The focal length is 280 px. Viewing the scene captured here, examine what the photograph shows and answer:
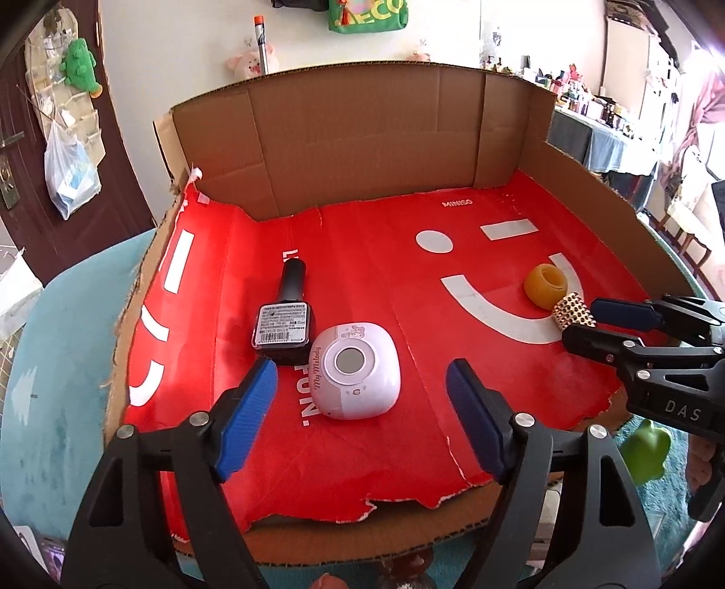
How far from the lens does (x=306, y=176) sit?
23.8 cm

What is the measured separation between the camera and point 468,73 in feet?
0.608

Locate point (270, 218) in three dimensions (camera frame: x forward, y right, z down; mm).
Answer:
(258, -87, -70)

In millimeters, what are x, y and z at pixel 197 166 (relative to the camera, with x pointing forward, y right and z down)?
(199, -143, -108)

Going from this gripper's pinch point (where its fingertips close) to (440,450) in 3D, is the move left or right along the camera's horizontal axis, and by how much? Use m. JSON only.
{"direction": "right", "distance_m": 0.041}

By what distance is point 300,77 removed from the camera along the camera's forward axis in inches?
6.69

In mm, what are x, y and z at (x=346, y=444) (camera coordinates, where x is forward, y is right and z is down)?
(126, -7, 78)

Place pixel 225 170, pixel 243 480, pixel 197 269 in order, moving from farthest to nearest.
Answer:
1. pixel 225 170
2. pixel 197 269
3. pixel 243 480

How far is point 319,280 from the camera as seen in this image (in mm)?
201

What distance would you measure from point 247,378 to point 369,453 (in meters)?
0.072

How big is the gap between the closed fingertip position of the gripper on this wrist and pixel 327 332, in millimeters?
27

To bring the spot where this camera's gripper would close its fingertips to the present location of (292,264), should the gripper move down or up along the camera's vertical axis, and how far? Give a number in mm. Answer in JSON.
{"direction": "up", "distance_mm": 52}

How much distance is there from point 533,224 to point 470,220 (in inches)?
2.90

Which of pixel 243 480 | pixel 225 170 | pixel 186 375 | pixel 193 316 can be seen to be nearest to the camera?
pixel 243 480

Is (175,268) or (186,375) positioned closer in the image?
(186,375)

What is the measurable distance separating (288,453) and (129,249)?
31.8cm

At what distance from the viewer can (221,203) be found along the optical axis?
0.755ft

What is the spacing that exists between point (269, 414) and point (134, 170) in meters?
1.431

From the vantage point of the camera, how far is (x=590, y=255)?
0.196 metres

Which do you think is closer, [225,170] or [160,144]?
[160,144]

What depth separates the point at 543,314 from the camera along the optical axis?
6.79 inches

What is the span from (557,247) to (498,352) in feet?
0.485

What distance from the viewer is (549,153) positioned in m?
0.219

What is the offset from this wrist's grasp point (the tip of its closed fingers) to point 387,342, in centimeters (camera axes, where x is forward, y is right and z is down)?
(0.9, 1.4, -0.8)

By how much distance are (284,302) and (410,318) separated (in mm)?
79

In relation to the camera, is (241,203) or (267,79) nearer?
(267,79)

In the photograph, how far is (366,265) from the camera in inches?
8.24
